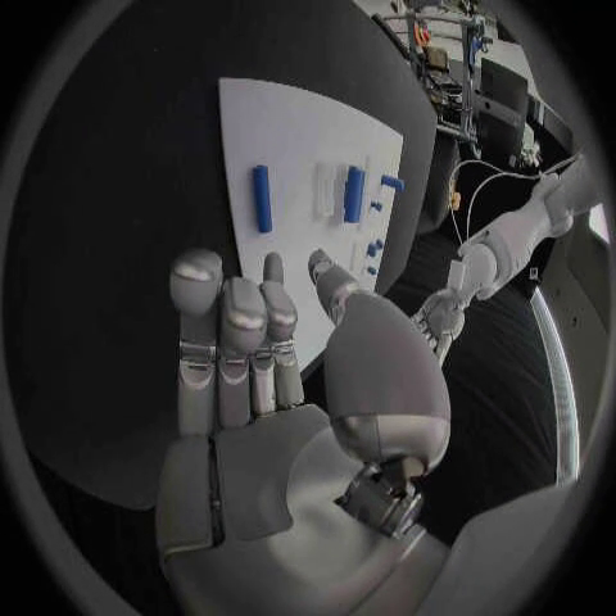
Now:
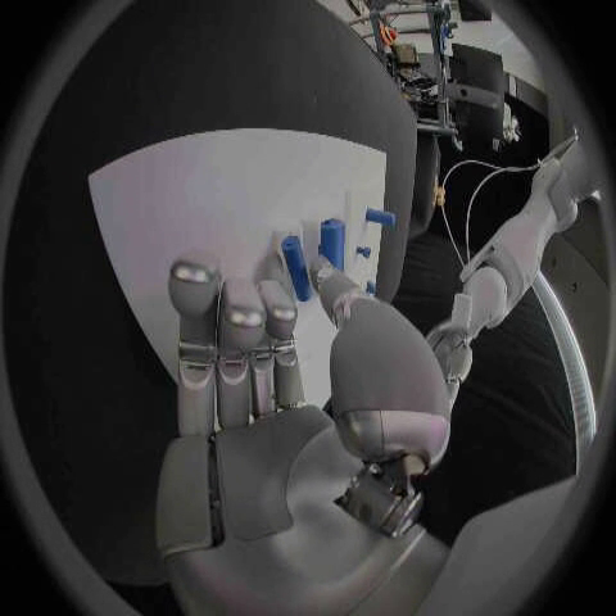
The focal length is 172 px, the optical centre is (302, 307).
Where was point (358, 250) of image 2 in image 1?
[372, 204]
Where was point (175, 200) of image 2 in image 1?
[266, 112]
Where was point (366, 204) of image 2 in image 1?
[382, 171]
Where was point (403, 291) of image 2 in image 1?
[407, 283]
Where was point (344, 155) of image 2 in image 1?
[369, 126]
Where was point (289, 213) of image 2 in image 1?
[328, 151]
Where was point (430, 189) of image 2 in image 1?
[445, 191]
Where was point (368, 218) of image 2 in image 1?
[383, 182]
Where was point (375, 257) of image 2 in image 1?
[385, 220]
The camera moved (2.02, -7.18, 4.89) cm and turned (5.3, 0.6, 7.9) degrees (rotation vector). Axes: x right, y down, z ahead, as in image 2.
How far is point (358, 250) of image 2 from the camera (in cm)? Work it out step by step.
Same point in image 1: (372, 204)
Lens distortion: too large to triangulate
Depth ≈ 23.3 cm
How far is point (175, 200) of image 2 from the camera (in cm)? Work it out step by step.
Same point in image 1: (266, 112)
Lens distortion: too large to triangulate
Depth ≈ 7.3 cm
